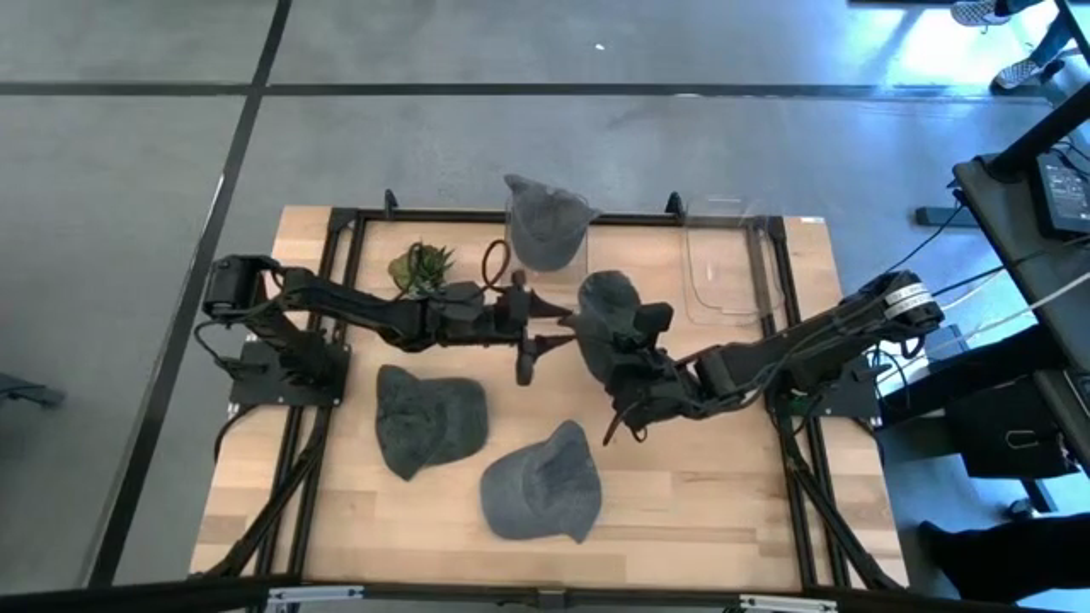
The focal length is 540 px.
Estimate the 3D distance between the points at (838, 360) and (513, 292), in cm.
51.1
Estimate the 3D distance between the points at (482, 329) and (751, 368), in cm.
38.5
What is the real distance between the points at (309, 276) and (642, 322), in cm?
46.6
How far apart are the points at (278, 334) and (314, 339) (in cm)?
11.3
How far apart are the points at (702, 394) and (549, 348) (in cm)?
24.6
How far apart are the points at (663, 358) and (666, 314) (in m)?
0.07
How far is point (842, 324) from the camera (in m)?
0.66
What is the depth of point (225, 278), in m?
0.68
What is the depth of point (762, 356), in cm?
69.4
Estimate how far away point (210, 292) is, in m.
0.68
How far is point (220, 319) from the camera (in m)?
0.69
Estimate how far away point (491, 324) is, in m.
0.83
